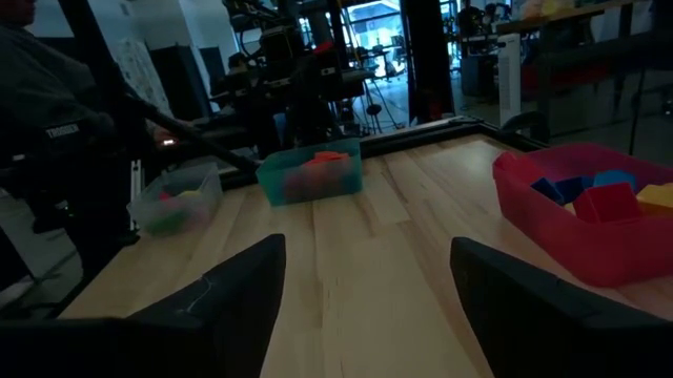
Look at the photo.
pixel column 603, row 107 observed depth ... 3.19 meters
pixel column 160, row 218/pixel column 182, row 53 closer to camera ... pixel column 160, row 218
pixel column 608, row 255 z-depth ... 0.28 meters
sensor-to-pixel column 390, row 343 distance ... 0.29 meters
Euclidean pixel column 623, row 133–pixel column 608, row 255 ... 3.24 meters
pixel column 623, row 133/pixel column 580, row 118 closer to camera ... pixel column 623, row 133
